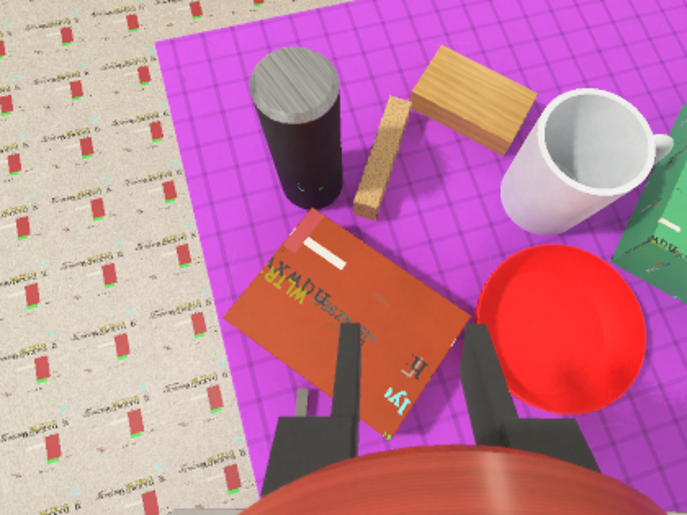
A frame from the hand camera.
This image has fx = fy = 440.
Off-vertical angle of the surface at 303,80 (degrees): 90 degrees
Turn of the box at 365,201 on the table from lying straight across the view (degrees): 72 degrees
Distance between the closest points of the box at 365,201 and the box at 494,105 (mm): 13mm
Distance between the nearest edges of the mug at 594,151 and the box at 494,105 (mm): 11mm
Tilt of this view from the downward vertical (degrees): 17 degrees
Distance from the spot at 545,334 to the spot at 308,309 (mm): 197mm
